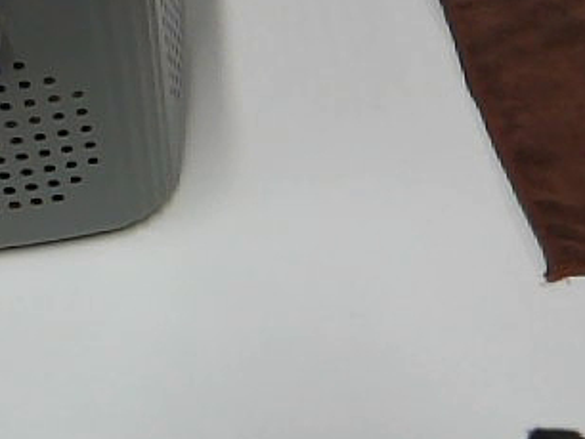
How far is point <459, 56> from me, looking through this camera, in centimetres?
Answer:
57.0 cm
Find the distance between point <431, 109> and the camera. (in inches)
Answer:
21.3 in
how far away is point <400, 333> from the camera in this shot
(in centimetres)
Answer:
43.7 cm
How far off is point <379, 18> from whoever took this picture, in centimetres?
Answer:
59.7 cm
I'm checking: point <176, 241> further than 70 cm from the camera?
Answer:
no
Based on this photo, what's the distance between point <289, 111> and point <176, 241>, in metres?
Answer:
0.113 m
